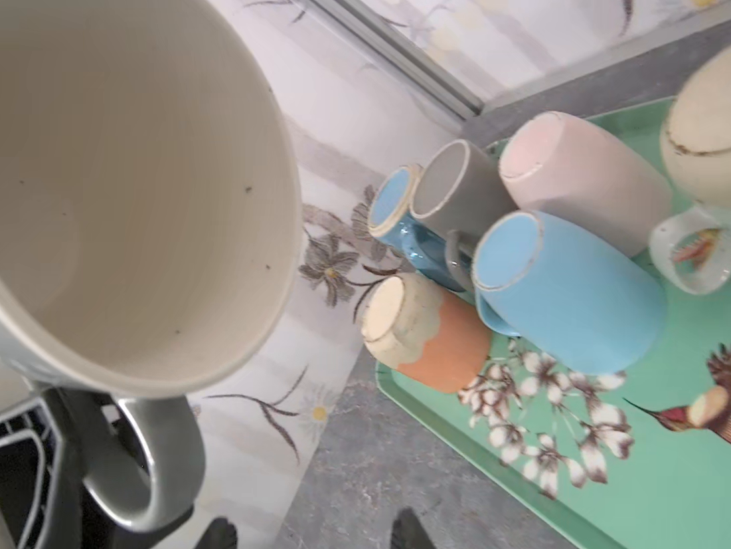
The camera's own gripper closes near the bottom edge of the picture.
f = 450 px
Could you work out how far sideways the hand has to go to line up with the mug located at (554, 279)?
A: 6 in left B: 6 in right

B

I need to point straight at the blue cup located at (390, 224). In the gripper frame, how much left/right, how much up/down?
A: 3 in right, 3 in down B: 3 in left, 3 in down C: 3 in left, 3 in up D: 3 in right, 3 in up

A

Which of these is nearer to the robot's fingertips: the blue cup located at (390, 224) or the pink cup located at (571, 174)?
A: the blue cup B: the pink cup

B

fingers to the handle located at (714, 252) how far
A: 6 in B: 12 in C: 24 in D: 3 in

B

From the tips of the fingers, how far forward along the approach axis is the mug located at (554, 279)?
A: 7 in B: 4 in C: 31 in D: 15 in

A

